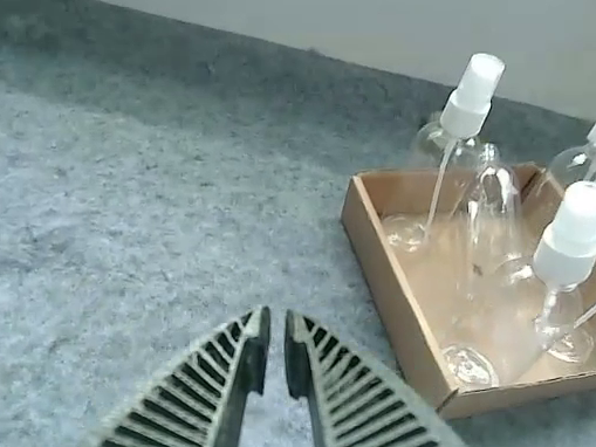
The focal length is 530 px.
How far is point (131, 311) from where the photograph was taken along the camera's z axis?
0.299m

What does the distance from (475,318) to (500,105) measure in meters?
0.271

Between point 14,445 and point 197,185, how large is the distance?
191 millimetres

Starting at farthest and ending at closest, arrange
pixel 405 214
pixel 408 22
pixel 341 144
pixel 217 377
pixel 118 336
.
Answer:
1. pixel 408 22
2. pixel 341 144
3. pixel 405 214
4. pixel 118 336
5. pixel 217 377

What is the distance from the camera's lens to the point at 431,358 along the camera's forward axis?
10.48 inches

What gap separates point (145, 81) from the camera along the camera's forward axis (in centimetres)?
44.7

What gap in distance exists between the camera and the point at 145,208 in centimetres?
35.2

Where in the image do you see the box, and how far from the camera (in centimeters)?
(392, 309), 30.4 centimeters

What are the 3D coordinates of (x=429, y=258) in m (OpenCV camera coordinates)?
(0.091, 0.024, 0.362)

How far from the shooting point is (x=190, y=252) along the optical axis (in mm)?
334

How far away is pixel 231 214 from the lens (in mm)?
362

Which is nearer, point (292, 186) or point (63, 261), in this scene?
point (63, 261)

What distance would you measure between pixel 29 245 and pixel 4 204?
0.128 ft

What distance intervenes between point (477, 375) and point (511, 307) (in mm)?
63

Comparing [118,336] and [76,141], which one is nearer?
[118,336]

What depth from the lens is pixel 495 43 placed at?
0.495 meters

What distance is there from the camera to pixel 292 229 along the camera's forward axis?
1.186ft

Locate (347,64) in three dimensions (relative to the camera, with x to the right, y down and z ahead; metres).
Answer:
(0.049, -0.157, 0.521)
